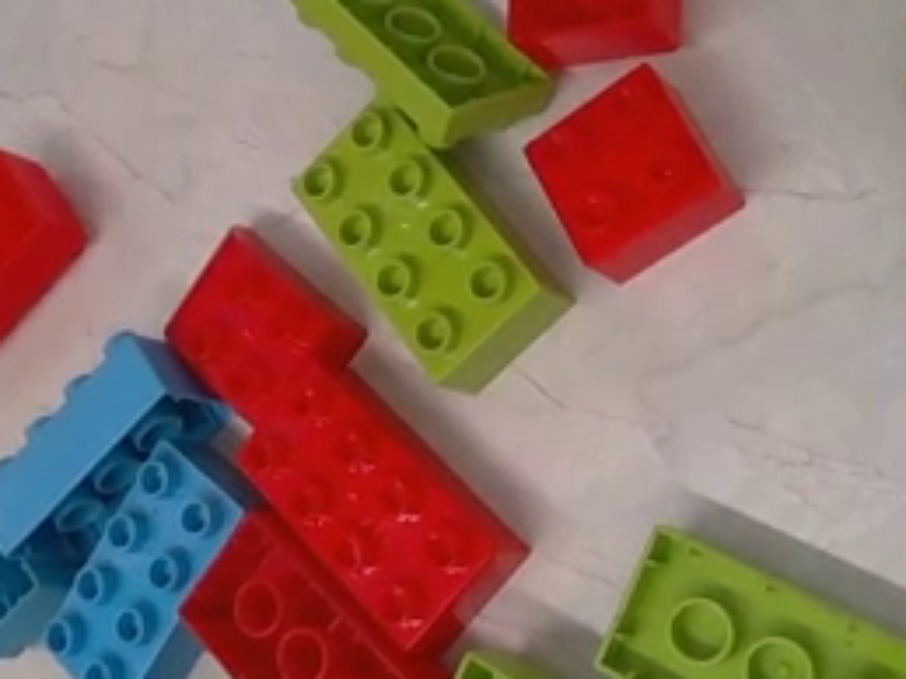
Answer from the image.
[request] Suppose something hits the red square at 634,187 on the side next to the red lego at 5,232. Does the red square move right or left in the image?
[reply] right
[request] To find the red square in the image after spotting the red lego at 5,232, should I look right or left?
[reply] right
